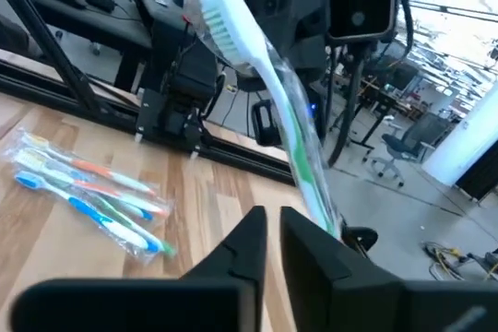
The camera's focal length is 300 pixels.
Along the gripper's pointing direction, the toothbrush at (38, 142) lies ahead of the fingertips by 297 mm.
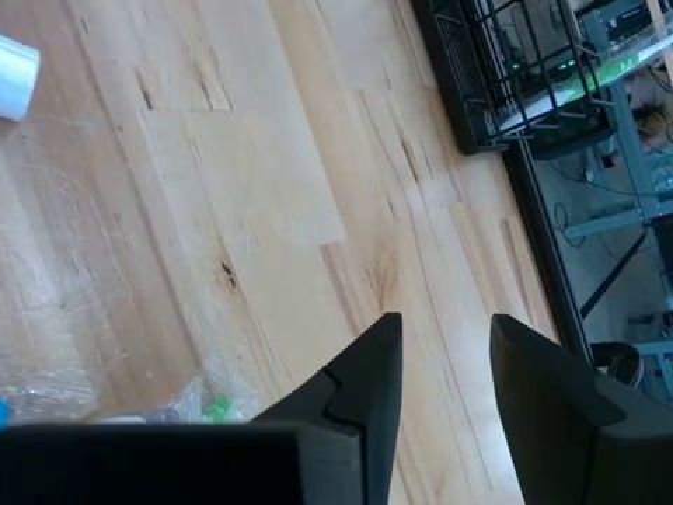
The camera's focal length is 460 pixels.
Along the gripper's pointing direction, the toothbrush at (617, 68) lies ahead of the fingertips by 270 mm.
